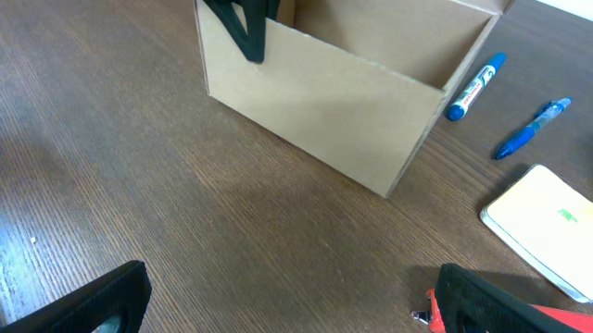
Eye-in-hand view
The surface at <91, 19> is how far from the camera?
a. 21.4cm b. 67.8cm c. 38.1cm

c. 38.1cm

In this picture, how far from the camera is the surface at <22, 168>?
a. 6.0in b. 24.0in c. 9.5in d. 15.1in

c. 9.5in

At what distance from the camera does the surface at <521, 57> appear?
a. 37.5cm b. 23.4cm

a. 37.5cm

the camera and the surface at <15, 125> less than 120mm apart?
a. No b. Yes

a. No

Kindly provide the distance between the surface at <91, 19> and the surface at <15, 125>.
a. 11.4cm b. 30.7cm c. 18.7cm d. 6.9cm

c. 18.7cm

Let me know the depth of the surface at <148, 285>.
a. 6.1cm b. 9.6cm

b. 9.6cm

